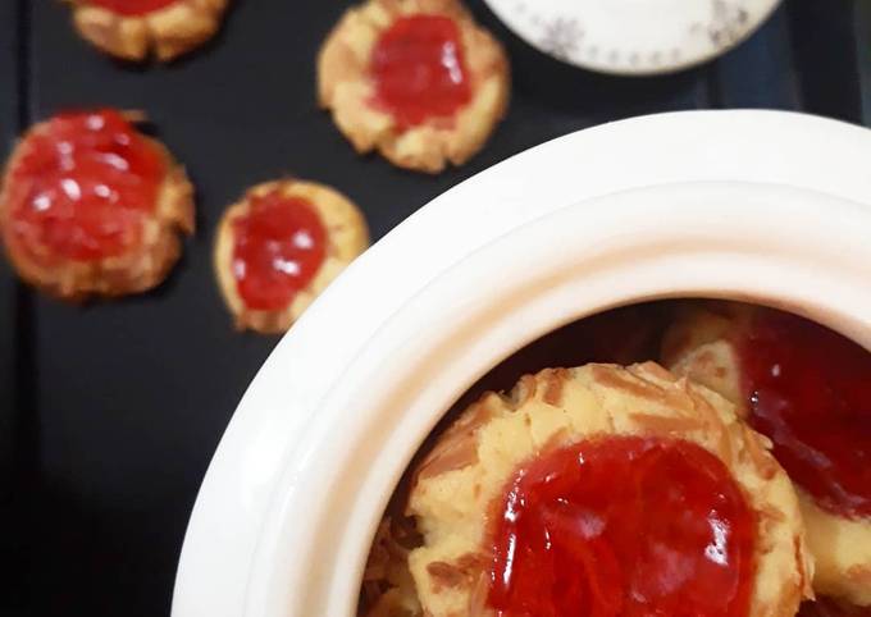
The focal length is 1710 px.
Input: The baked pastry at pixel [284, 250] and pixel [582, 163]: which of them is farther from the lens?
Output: baked pastry at pixel [284, 250]
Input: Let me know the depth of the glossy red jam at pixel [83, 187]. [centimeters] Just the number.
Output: 45
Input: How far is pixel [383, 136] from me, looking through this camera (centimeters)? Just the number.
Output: 46
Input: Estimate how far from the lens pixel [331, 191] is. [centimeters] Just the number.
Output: 46
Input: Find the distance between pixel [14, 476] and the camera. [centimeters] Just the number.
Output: 45
